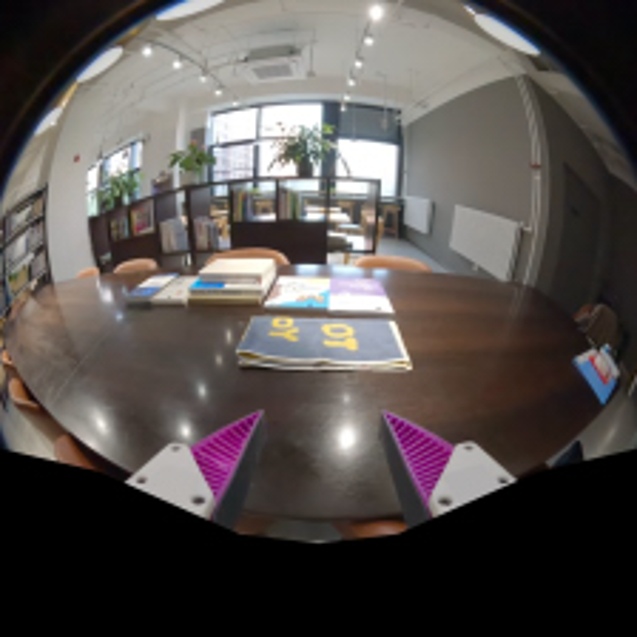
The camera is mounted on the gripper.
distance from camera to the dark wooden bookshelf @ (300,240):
177.6 centimetres.
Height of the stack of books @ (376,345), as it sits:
1.9 centimetres.
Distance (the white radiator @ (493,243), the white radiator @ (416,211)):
271.7 centimetres.
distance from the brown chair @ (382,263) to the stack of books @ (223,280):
72.6 centimetres.
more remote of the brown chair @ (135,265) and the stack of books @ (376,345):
The brown chair.
